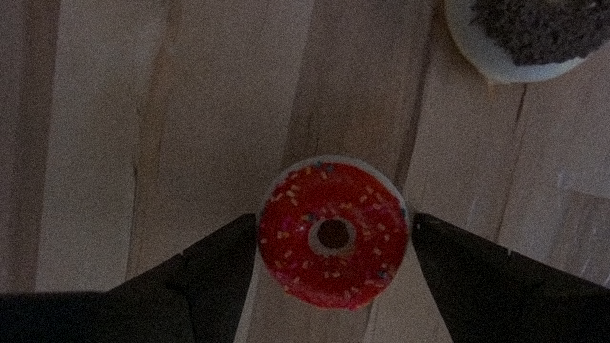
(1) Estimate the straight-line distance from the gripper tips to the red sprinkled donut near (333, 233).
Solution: about 0.7 cm
